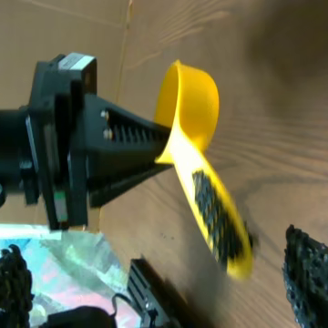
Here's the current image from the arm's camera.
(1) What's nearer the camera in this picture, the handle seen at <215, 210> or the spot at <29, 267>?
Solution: The handle seen at <215, 210> is closest.
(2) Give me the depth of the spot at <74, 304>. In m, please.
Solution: It's about 0.888 m away.
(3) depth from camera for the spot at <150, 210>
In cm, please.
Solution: About 53.3 cm.
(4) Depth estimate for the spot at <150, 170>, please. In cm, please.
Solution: The camera is 19.9 cm from the spot at <150, 170>.
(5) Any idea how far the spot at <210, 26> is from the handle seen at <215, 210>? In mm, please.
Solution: They're about 374 mm apart.
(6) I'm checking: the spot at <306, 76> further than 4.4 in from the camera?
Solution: yes
